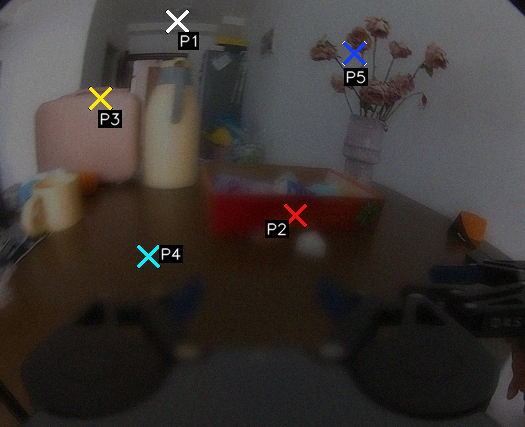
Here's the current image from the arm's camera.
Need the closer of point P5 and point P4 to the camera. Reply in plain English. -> Of point P5 and point P4, the one in front from the camera's view is point P4.
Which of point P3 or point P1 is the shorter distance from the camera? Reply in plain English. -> From the camera's viewpoint, the closer of point P3 and point P1 is point P3.
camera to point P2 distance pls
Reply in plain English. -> Judging by eye, point P2 is 38.3 centimetres from the camera.
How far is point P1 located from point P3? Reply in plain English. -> The 3D distance between point P1 and point P3 comes to 426.3 centimetres.
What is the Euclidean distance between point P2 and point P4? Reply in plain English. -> In the real scene, point P2 and point P4 are separated by 22.7 centimetres, point to point.
